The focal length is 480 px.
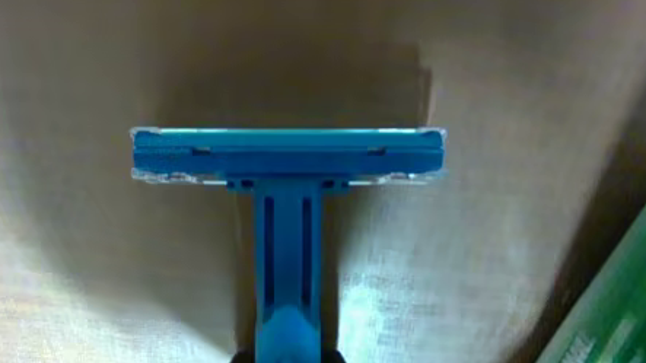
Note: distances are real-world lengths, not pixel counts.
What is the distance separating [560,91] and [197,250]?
0.205 ft

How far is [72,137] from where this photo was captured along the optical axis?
6.9 centimetres

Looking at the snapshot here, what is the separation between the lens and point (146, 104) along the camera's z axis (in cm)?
6.8

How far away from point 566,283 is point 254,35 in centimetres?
7.2

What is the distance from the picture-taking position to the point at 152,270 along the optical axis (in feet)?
0.269

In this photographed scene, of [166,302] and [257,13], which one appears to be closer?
[257,13]

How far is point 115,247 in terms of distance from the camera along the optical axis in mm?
79

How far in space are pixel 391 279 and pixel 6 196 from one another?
2.67 inches

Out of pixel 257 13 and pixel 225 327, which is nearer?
pixel 257 13

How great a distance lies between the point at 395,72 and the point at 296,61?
0.014 metres

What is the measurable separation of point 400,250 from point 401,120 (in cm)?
2.4

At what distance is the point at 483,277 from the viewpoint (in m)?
0.090

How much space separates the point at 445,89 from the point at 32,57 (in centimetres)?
5.9

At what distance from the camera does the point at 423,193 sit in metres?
0.080

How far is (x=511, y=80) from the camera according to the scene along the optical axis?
72mm

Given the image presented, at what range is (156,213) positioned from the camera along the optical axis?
0.077 meters

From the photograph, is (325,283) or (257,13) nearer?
(257,13)

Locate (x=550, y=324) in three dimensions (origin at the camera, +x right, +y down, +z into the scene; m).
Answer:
(0.045, 0.028, 0.097)

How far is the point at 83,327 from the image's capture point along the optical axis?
87 mm

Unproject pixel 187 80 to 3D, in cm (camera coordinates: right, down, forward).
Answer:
(-2.0, -1.4, 6.7)

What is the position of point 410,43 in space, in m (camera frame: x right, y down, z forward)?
(0.012, -0.019, 0.068)
